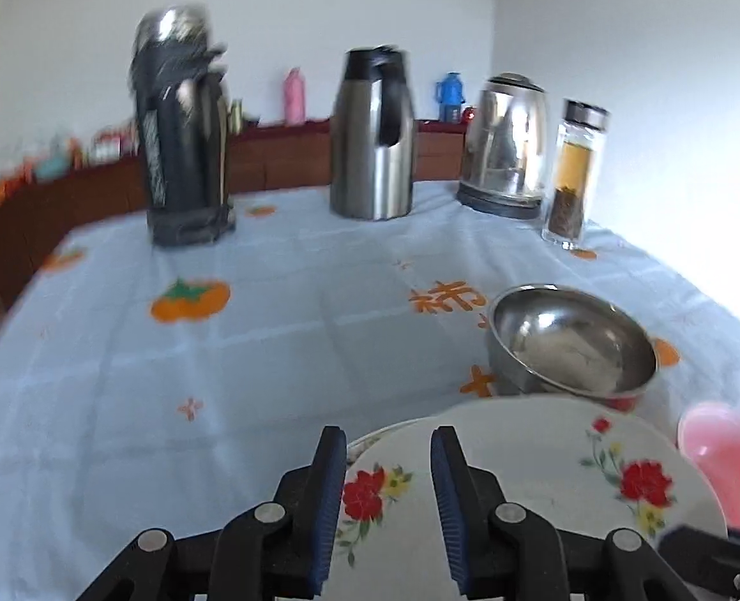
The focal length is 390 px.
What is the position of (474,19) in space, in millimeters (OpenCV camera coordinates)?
(711, -2047, 2221)

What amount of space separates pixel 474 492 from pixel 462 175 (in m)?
0.66

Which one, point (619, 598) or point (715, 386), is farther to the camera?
point (715, 386)

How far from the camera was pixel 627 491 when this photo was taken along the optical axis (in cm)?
12.5

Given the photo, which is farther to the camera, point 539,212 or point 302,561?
point 539,212

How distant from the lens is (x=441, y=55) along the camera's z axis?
2332 mm

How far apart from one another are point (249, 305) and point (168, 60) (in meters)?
0.33

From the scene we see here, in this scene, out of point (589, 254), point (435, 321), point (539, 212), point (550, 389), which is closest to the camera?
point (550, 389)

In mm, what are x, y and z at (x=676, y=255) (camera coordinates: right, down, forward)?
(1379, -242, 1376)

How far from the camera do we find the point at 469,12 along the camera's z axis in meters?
2.19

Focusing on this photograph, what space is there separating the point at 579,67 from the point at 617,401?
228.6cm

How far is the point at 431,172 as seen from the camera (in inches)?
92.69

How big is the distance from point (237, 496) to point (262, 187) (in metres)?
2.13

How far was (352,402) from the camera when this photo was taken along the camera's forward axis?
0.26 m

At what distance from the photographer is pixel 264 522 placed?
0.07m

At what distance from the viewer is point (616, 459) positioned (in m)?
0.14

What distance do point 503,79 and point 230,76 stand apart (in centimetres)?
212.9

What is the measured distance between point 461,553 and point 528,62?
275.8cm

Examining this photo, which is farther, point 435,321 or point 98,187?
point 98,187

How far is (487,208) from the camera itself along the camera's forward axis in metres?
0.63

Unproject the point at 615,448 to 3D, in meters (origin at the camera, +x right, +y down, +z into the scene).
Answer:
(0.107, 0.063, 0.138)

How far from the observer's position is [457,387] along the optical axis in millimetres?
277

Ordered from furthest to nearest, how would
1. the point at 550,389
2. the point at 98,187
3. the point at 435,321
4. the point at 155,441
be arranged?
the point at 98,187 → the point at 435,321 → the point at 155,441 → the point at 550,389
